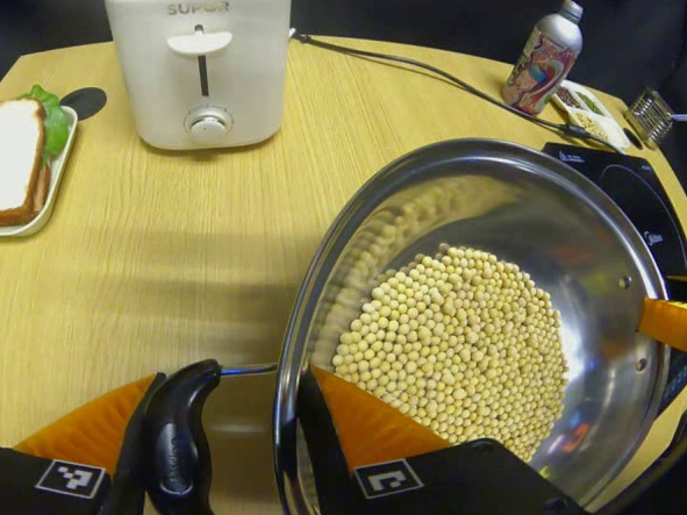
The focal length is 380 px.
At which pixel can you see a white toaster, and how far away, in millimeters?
(198, 48), 156 millimeters

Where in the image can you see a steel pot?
(593,216)

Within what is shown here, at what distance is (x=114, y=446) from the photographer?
8.0 centimetres

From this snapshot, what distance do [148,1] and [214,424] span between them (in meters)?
0.259

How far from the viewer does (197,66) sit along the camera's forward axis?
0.174m

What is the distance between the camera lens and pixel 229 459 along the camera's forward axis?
6.64 inches

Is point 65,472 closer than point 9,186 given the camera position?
Yes

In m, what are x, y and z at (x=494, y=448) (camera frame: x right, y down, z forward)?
(0.047, 0.061, 0.088)

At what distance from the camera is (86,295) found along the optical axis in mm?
181

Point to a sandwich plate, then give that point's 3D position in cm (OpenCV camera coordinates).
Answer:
(0, 170), at (-22.1, -6.2, 16.0)

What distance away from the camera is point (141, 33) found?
143 mm

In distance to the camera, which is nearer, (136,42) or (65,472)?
(65,472)

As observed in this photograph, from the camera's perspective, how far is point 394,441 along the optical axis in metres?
0.101

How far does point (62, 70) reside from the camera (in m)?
0.255

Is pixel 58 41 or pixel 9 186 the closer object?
pixel 9 186

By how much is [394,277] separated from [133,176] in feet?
0.637

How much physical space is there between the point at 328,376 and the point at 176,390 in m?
0.060

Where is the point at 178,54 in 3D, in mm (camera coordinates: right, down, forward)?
(-85, -128, 161)

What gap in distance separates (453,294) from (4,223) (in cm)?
29.4

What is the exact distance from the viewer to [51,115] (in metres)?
0.197

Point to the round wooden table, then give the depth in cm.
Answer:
[151,251], 20.6 cm
